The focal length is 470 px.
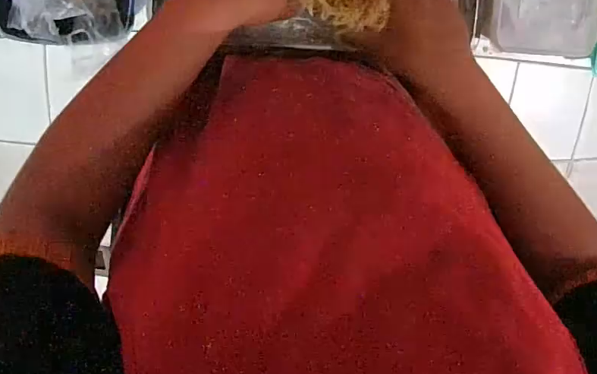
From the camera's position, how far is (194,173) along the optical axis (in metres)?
0.32

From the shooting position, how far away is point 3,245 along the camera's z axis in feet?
0.89

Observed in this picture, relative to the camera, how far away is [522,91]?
1.57 metres

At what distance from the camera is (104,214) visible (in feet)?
1.08

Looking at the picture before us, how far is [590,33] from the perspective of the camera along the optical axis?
500 millimetres

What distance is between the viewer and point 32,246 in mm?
282

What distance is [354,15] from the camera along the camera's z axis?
488mm
